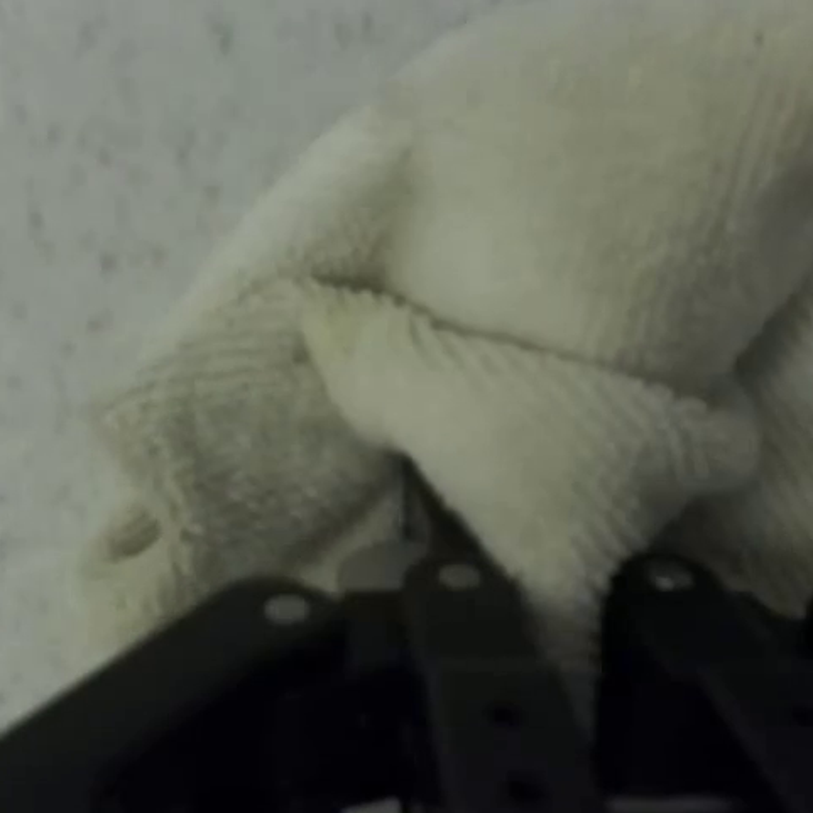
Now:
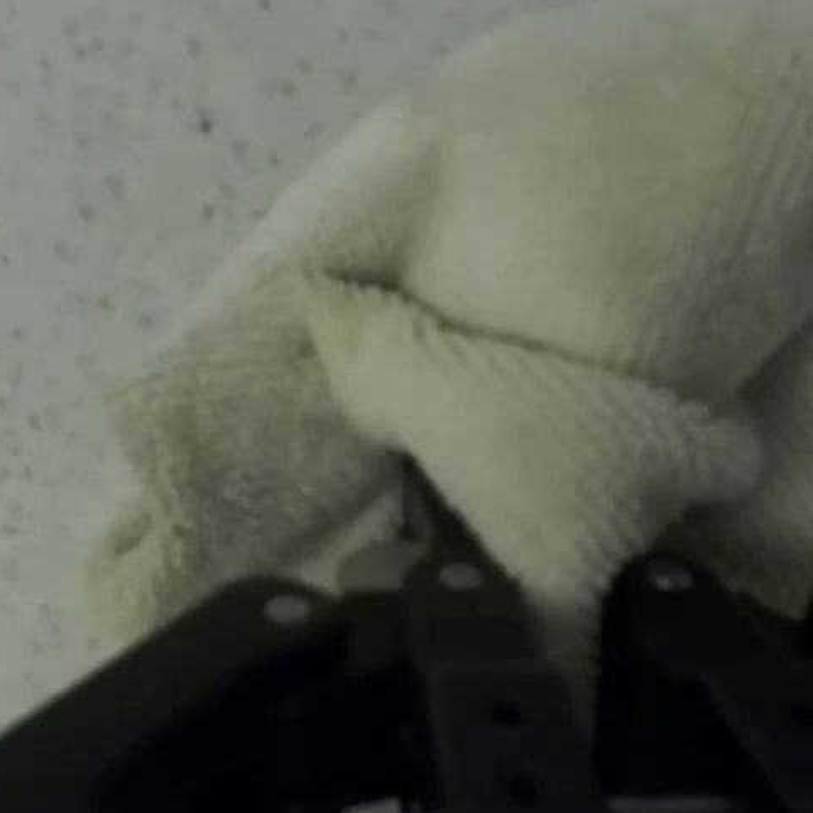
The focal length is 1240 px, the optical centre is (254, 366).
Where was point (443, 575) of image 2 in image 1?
on the gripper
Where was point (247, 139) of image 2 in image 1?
hidden
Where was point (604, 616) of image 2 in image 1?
on the gripper
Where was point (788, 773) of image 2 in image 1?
on the gripper
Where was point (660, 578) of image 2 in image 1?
on the gripper
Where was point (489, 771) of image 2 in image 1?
on the gripper
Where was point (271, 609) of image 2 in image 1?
on the gripper
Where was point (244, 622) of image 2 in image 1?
on the gripper
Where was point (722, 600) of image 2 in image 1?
on the gripper
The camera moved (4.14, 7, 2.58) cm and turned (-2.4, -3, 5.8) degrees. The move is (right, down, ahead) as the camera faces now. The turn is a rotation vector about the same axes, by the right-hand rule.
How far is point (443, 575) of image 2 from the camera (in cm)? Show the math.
In image 1: it moves with the camera, so can't triangulate
Depth by eye ≈ 12.8 cm
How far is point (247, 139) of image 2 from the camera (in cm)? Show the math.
In image 1: hidden, so can't triangulate
Depth by eye ≈ 16.5 cm
